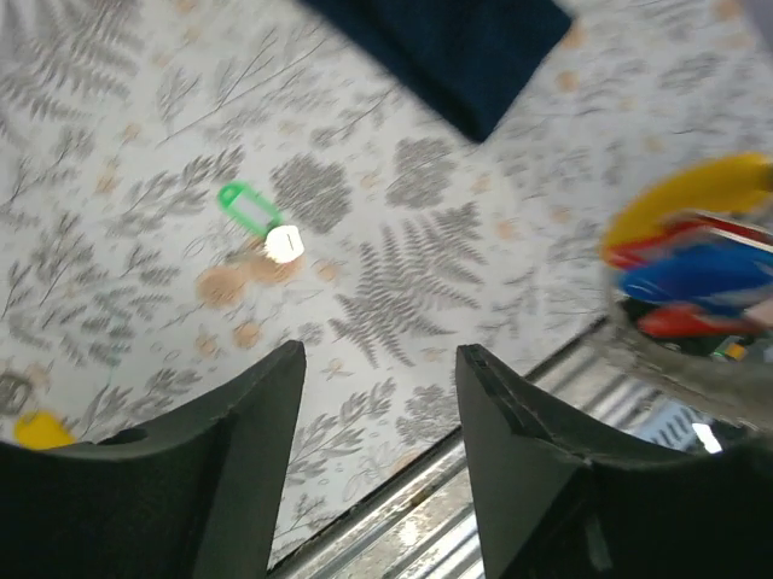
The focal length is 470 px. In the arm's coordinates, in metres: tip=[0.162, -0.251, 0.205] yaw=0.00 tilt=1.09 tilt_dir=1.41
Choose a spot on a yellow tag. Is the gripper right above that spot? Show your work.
Yellow tag: at (39, 431)
Going straight down, the gripper lands at: (297, 370)
Offset right in the picture ~ -0.152 m
Offset up in the picture ~ -0.039 m
Picture right, in the arm's axes = (cos(yaw), sin(yaw)) = (cos(0.00), sin(0.00)) = (1.000, 0.000)
Picture up, in the arm's axes = (-sin(yaw), cos(yaw)) = (0.000, 1.000)
Move = offset right * picture right + offset up * picture up = -0.152 * (1.000, 0.000) + (-0.039) * (0.000, 1.000) = (-0.152, -0.039) m
Target = tip + move = (0.162, -0.251) + (-0.152, -0.039) = (0.010, -0.290) m
Length of the move = sqrt((-0.152)**2 + (-0.039)**2) = 0.157 m
Lined up (within 0.02 m)? 0.157 >= 0.02, so no
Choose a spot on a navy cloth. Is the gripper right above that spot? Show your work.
Navy cloth: at (465, 54)
Going straight down, the gripper lands at: (297, 370)
Offset right in the picture ~ 0.117 m
Offset up in the picture ~ 0.248 m
Picture right, in the arm's axes = (cos(yaw), sin(yaw)) = (cos(0.00), sin(0.00)) = (1.000, 0.000)
Picture up, in the arm's axes = (-sin(yaw), cos(yaw)) = (0.000, 1.000)
Move = offset right * picture right + offset up * picture up = 0.117 * (1.000, 0.000) + 0.248 * (0.000, 1.000) = (0.117, 0.248) m
Target = tip + move = (0.162, -0.251) + (0.117, 0.248) = (0.279, -0.003) m
Length of the move = sqrt(0.117**2 + 0.248**2) = 0.274 m
Lined up (within 0.02 m)? 0.274 >= 0.02, so no
